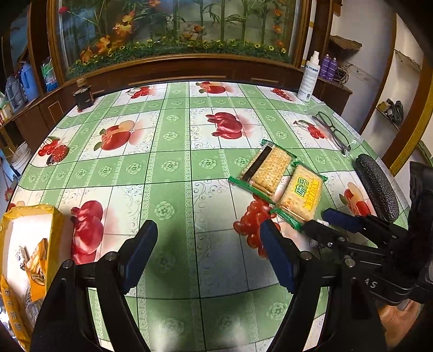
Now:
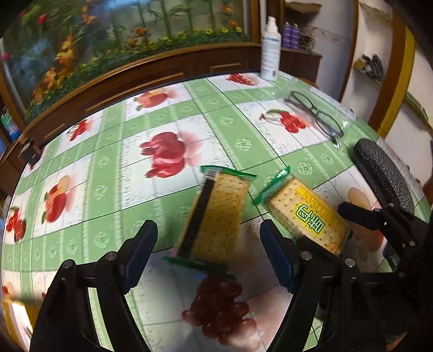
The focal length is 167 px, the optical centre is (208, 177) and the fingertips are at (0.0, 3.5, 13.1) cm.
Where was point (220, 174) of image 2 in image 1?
[275, 146]
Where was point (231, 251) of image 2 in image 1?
[276, 184]
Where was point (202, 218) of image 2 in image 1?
[261, 164]
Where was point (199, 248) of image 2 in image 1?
[256, 178]
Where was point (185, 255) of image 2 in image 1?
[246, 180]
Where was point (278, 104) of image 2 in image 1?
[307, 118]
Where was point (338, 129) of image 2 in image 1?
[347, 143]
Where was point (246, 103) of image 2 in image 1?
[284, 111]
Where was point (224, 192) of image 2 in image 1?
[276, 156]
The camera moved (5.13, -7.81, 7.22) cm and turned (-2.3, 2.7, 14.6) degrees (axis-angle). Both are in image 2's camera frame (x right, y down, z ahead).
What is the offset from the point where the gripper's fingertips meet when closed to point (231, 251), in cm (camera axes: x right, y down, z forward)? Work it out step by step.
Match in image 1: (276, 184)
Lens distortion: too large to triangulate
Depth ~ 11.9 cm
Right of the camera ~ 1.8 cm
Down from the camera ~ 5.6 cm
From the fingertips = (right, down, depth) - fingertips = (1.8, 5.6, 11.9) - (0.0, 3.5, 13.1) = (1.8, 2.1, -1.2) cm
If I closed now, would that point be between the fingertips? maybe
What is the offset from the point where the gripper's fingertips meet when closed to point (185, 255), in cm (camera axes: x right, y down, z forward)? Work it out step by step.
Match in image 1: (246, 180)
Lens distortion: too large to triangulate
Depth ~ 12.0 cm
Right of the camera ~ -1.8 cm
Down from the camera ~ 6.1 cm
From the fingertips = (right, down, depth) - fingertips = (-1.8, 6.1, 12.0) - (0.0, 3.5, 13.1) = (-1.8, 2.6, -1.1) cm
If I closed now, would that point be between the fingertips? no
